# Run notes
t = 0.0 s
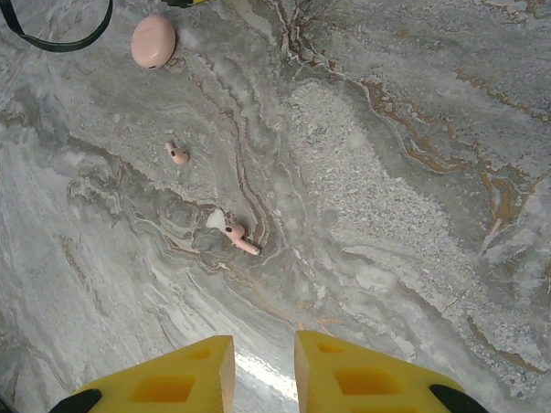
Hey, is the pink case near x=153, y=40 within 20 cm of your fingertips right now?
No.

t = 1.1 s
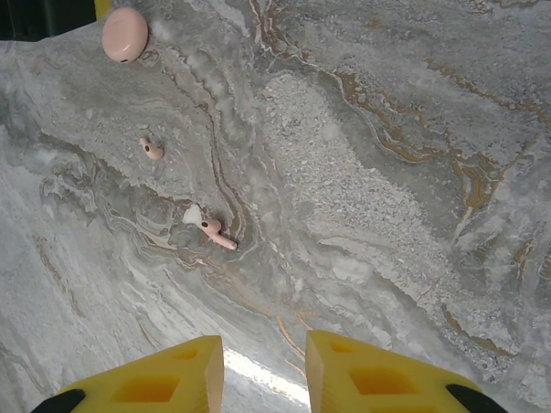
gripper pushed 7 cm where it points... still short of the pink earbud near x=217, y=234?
Yes.

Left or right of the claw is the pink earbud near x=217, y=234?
Left.

